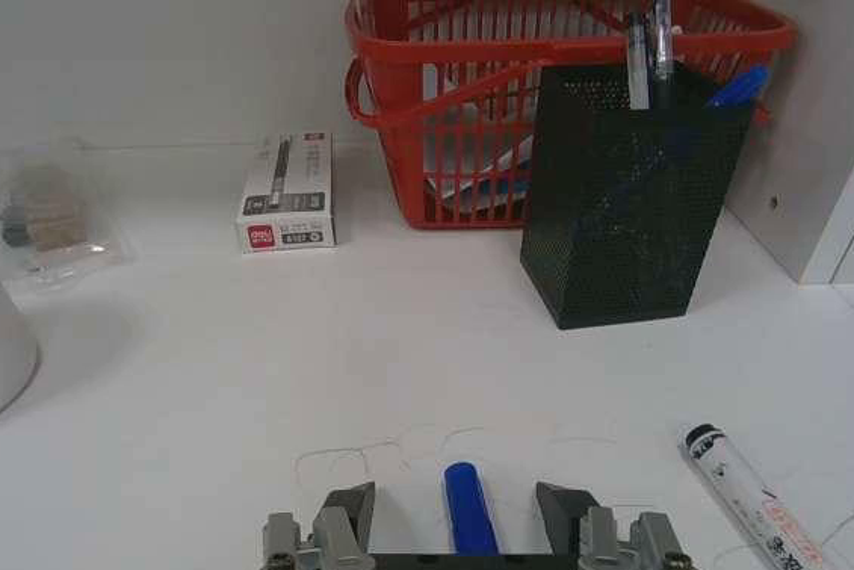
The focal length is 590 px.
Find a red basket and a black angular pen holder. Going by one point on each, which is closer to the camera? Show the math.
Red basket: pixel (451, 67), depth ≈ 31.0 cm
Black angular pen holder: pixel (628, 189), depth ≈ 26.0 cm
Comparison: 26.0 < 31.0
Answer: black angular pen holder
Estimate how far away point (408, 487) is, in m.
0.234
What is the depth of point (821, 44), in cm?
31.1
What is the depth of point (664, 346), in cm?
29.6
